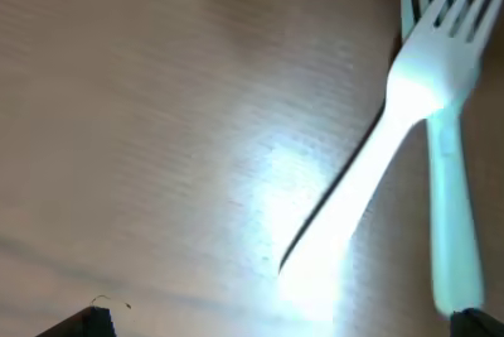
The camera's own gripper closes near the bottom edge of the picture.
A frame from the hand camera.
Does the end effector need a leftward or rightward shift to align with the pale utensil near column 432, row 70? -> I'd say right.
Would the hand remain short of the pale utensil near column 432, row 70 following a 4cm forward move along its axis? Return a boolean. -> true
